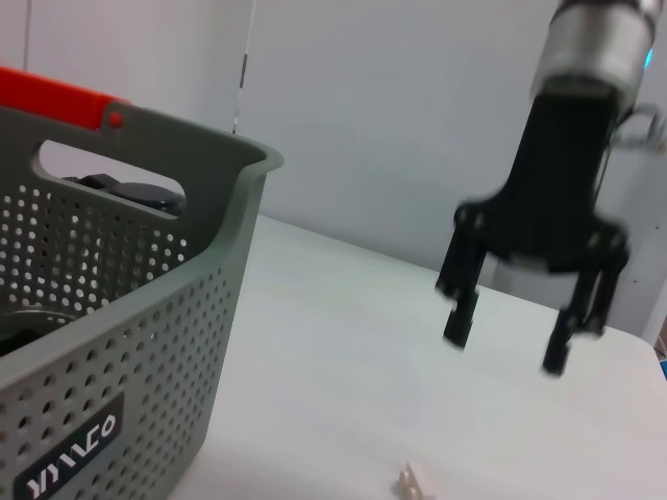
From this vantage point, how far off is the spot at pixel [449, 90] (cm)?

It's roughly 81.6 cm from the lens.

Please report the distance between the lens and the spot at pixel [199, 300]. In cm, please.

Maybe 30.5 cm.

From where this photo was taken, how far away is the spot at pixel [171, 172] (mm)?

I'd estimate 399 mm.

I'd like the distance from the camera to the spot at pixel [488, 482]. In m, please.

About 0.441 m.

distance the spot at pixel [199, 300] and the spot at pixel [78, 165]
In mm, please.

Around 366 mm.

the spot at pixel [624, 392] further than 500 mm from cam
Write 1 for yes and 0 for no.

1

